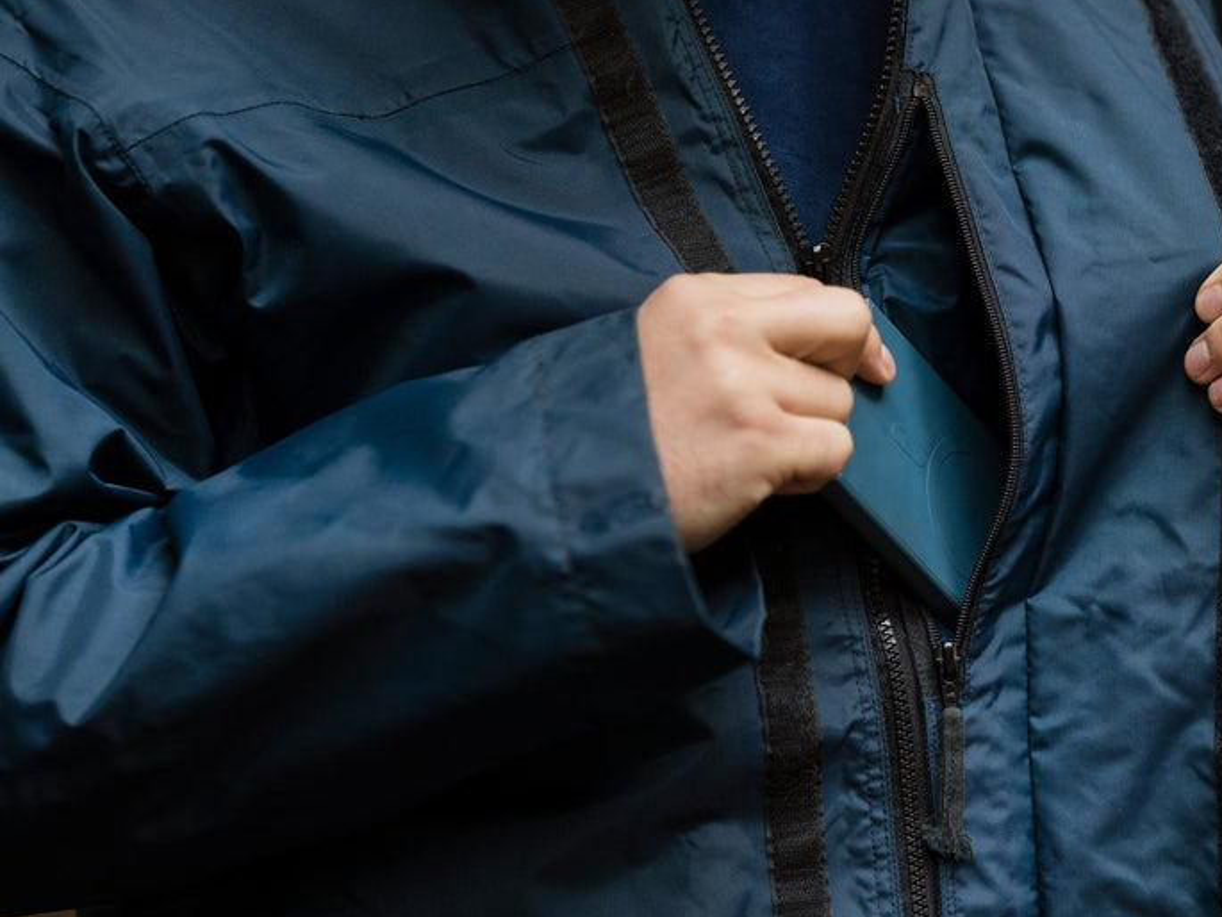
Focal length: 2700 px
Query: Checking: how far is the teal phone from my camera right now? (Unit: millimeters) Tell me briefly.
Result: From the viewpoint of this photo, the teal phone is 878 mm away.
